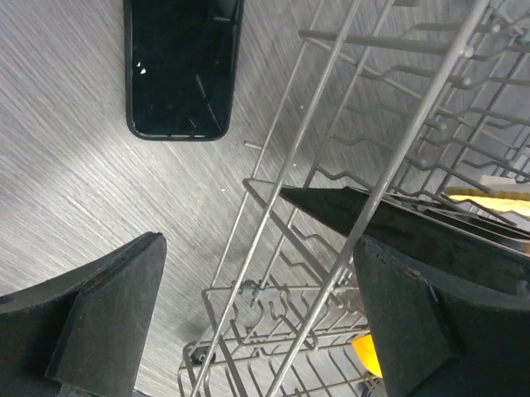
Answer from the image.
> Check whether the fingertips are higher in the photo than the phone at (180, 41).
No.
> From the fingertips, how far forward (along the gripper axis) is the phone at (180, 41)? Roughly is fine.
About 5 in.
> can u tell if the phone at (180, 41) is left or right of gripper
Left.
